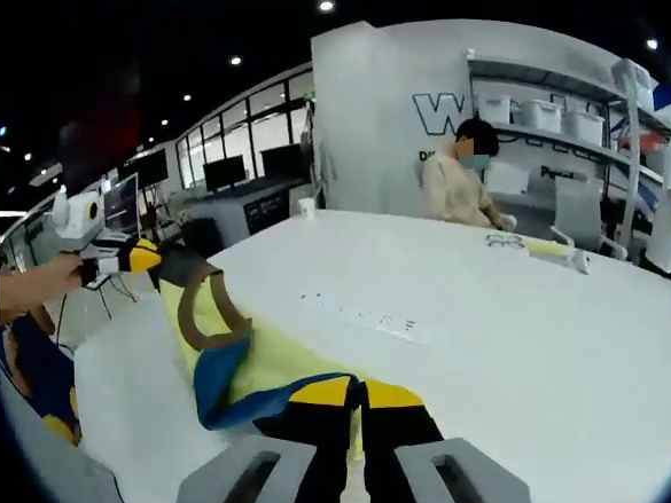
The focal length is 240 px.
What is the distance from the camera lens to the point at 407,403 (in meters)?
0.076

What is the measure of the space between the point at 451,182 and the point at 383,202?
1.551 m

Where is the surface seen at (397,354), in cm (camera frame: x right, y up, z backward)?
(9.4, -15.7, -33.9)

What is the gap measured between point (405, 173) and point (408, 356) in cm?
246.9

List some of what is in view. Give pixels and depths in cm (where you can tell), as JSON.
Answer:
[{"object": "table", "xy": [520, 360], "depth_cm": 26.9}, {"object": "garment", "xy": [260, 366]}, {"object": "white power strip", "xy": [369, 321], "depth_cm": 41.8}, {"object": "seated person", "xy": [461, 175], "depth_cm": 112.9}]

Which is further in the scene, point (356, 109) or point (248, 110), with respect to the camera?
point (248, 110)

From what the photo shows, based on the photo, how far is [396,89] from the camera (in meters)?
2.123

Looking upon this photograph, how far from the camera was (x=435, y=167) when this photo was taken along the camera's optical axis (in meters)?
1.101

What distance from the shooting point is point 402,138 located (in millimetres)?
2338

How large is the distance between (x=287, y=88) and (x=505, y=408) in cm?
433.3

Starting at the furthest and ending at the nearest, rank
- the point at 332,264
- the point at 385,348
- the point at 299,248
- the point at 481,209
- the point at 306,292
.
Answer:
the point at 481,209
the point at 299,248
the point at 332,264
the point at 306,292
the point at 385,348

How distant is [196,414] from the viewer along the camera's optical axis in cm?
25.3

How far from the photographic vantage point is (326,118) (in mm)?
2444

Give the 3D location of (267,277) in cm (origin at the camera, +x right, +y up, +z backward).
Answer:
(-17.5, -6.7, -60.9)

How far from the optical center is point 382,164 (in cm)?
248.8

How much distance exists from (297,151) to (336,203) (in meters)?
1.233

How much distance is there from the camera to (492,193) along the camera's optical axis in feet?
5.205

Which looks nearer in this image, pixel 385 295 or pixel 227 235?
pixel 385 295
